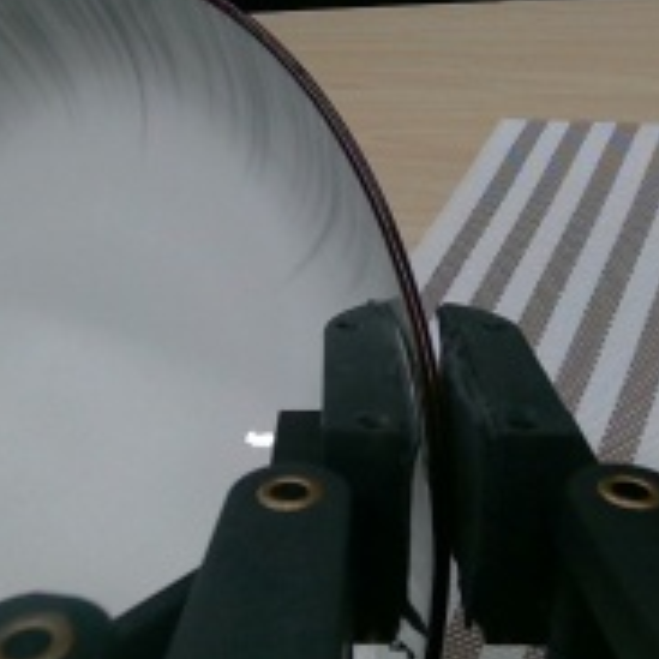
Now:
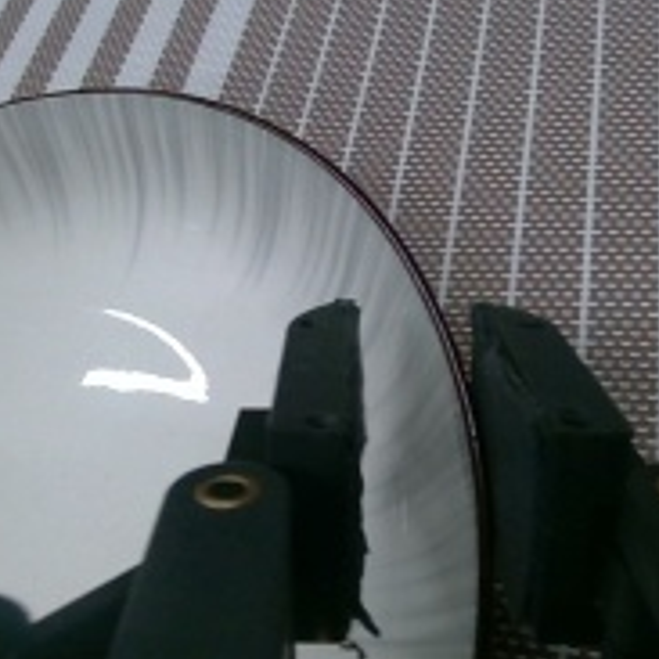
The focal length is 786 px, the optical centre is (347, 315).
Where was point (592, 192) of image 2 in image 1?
out of view
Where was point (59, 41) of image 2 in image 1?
[632, 238]
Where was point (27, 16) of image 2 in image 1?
[599, 214]
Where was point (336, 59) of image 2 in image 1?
out of view
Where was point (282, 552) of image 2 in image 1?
on the gripper
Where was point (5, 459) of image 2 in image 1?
out of view
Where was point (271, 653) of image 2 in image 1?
on the gripper
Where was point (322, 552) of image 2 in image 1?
on the gripper
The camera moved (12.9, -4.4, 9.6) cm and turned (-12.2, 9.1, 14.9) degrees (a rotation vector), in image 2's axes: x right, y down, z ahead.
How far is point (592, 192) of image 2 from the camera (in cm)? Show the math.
Same point in image 1: out of view, so can't triangulate
Depth ~ 14.9 cm
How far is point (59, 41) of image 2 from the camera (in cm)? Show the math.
Same point in image 1: (632, 238)
Lens distortion: small
Corrected for the turn = (632, 238) rotated by (12.2, -9.1, -14.9) degrees = (458, 14)
Disparity in x = 458 - 59 = 399 px
Pixels from centre = 458 - 347 = 111 px
Depth = (focal length * move right - pixels from centre * move ahead) / disparity = (786 * 12.9 - 111 * 9.6) / 399 = (10139.4 - 1065.6) / 399 = 9073.8 / 399 = 22.7 cm
